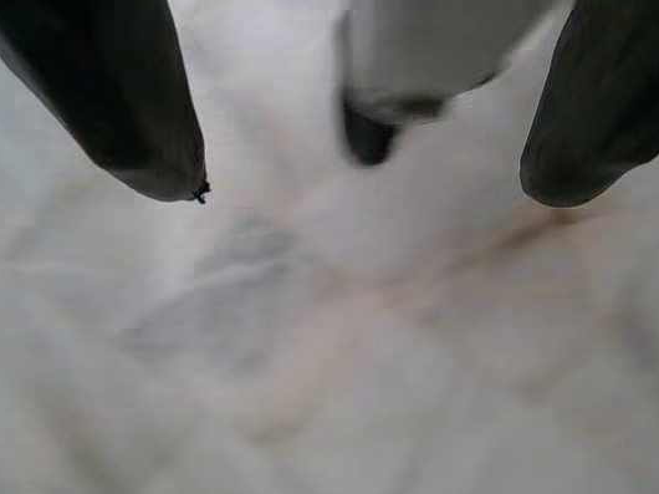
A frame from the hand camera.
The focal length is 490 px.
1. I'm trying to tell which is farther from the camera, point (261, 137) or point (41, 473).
Point (41, 473).
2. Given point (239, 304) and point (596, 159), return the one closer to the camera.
Point (596, 159).
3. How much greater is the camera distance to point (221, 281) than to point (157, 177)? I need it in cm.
Roughly 53.5 cm.
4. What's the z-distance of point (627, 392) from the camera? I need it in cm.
Roughly 67.2 cm.
